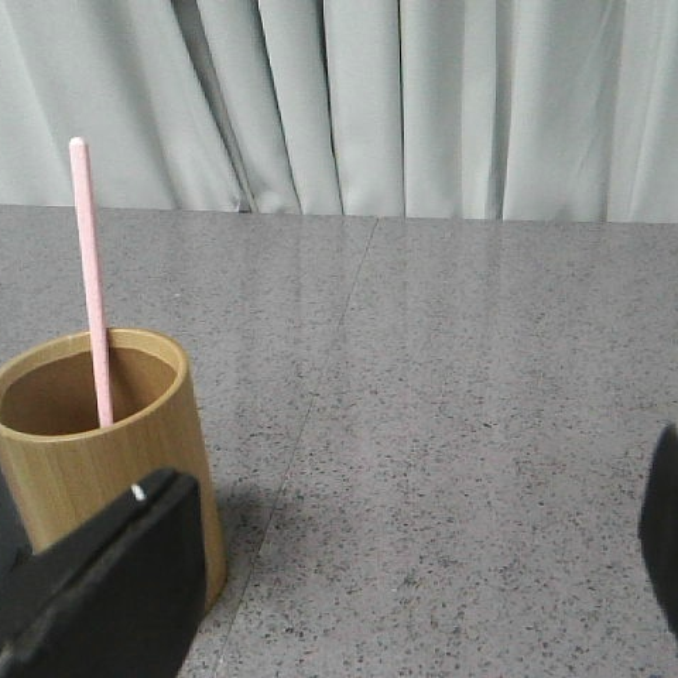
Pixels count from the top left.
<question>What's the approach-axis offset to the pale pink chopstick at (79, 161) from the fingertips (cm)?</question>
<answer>22.5 cm</answer>
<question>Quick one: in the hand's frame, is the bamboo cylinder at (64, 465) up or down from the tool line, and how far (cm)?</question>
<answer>7.5 cm down</answer>
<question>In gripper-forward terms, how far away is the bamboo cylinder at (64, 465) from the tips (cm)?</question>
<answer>13.4 cm</answer>
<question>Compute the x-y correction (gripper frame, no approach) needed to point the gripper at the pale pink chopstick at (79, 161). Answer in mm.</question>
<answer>152 mm to the left, 28 mm up</answer>
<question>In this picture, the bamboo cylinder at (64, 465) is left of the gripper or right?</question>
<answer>Left</answer>
